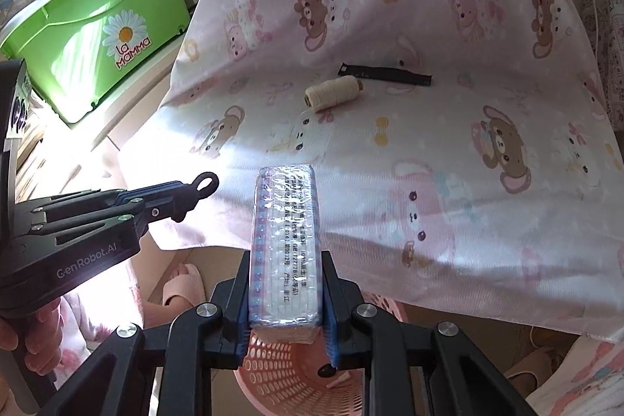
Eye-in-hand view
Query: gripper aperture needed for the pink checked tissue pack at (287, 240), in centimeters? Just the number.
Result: 2.6
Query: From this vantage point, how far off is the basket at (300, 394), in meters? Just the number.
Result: 0.361
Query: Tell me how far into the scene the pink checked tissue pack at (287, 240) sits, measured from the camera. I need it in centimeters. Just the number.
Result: 10.2
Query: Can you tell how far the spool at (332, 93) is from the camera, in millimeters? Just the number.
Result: 228
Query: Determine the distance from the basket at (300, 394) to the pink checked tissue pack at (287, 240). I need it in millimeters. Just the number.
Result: 418
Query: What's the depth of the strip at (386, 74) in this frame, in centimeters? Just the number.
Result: 24.9
